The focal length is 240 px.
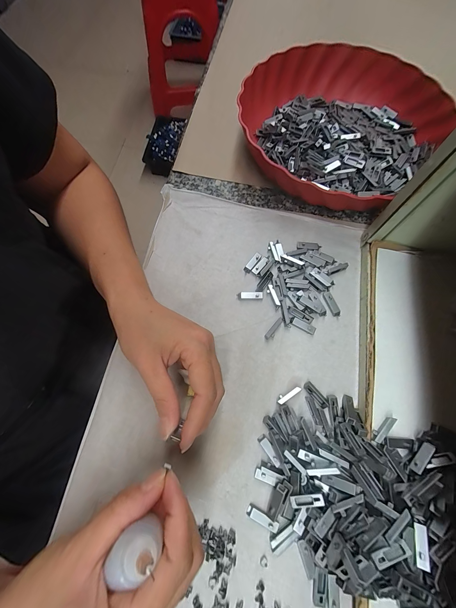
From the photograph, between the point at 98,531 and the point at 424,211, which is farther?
the point at 424,211

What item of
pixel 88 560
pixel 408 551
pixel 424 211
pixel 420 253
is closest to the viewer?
pixel 88 560

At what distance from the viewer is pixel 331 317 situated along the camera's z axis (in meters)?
0.242

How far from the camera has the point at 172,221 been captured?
27.8cm

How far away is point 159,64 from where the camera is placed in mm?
1180

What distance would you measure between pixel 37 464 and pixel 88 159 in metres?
0.340

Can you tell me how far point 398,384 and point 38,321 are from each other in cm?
37.3

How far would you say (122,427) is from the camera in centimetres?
21.0

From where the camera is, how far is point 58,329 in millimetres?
193

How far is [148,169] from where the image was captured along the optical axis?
1235 millimetres

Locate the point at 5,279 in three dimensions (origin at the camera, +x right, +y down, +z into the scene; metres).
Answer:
(-0.146, -0.016, 0.160)

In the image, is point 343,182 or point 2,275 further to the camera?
point 343,182

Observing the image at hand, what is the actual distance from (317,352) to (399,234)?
13.7 cm

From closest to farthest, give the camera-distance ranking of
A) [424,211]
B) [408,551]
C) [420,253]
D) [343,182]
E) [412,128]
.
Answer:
[408,551]
[424,211]
[420,253]
[343,182]
[412,128]

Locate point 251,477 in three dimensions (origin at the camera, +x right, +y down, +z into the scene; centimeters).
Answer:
(1.9, 14.2, 20.0)

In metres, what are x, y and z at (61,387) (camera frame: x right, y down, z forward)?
(-0.167, 0.084, 0.246)

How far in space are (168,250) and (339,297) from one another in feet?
0.612

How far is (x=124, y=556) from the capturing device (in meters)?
0.111

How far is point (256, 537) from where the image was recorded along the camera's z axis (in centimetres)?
18.6

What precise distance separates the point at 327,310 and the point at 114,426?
22.2cm

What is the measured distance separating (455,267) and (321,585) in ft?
0.960

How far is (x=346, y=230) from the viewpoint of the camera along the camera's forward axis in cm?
27.4

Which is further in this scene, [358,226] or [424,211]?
[358,226]
